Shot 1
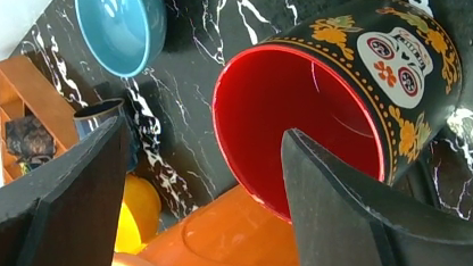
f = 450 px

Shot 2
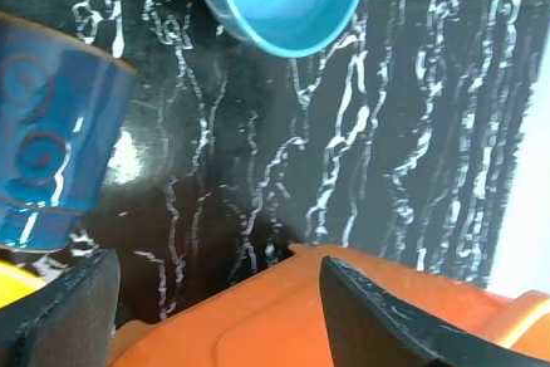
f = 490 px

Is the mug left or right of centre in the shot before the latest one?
right
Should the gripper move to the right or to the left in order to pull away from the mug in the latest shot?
right
